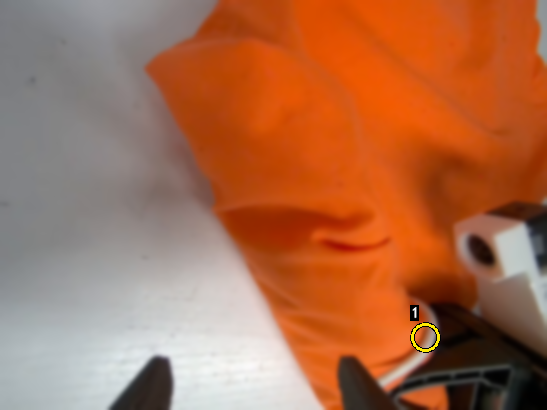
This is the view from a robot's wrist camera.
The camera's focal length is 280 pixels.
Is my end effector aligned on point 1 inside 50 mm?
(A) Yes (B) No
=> B
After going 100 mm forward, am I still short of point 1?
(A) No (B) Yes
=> A
